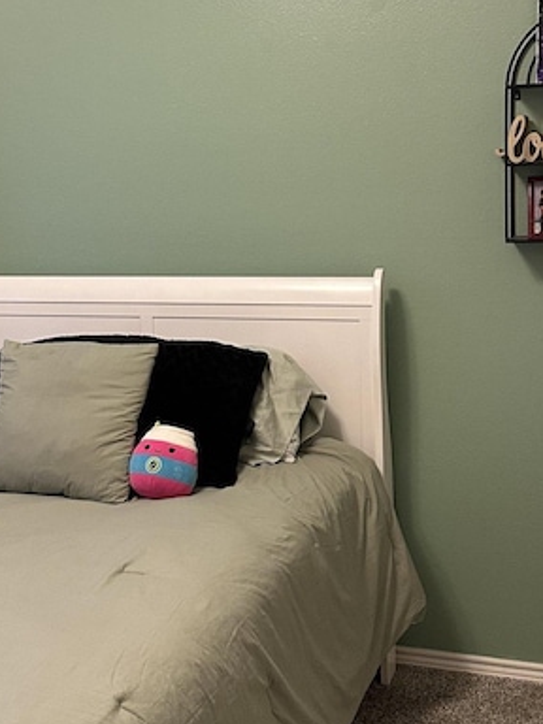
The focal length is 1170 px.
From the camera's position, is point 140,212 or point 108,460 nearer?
point 108,460

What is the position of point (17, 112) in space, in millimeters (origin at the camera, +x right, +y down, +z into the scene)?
(-768, -756, 3458)

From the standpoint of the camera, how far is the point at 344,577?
2724mm

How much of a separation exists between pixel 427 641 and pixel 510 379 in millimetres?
791

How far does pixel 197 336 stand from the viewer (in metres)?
3.29

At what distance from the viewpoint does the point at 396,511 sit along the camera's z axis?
3300mm

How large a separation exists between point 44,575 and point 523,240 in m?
1.47

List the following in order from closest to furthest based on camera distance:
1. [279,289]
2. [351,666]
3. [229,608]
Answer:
1. [229,608]
2. [351,666]
3. [279,289]

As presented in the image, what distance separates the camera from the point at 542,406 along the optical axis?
122 inches

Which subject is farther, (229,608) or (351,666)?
(351,666)

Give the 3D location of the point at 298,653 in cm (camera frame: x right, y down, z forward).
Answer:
(5, 58, 239)

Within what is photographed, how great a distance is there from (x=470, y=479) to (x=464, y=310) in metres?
0.46

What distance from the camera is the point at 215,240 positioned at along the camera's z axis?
333cm

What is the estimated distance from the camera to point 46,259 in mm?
3512

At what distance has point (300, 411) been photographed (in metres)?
2.99

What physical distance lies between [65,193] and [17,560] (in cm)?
144

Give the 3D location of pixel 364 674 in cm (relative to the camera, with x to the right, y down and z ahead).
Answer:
(21, 71, 275)

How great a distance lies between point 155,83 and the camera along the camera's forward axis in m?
3.31

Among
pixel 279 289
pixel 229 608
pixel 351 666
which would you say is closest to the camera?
pixel 229 608

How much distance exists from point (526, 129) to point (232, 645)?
1.56 m

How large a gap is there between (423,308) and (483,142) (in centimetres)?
47

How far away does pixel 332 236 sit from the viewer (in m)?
3.21
